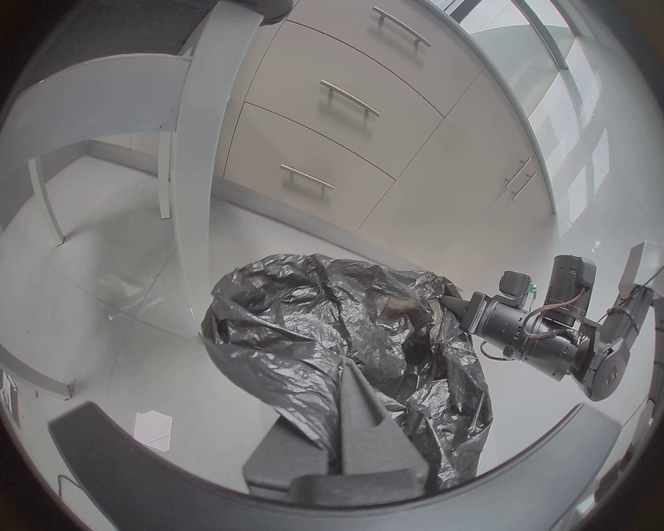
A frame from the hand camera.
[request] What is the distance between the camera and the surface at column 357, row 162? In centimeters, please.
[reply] 43.8cm
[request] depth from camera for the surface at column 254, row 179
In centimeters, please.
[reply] 45.9cm
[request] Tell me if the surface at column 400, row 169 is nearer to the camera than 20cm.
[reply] no
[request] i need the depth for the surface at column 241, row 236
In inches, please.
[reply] 19.7in
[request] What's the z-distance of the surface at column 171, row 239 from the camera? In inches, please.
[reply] 14.4in
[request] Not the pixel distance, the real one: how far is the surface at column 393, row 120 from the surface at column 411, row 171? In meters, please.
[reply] 0.152m
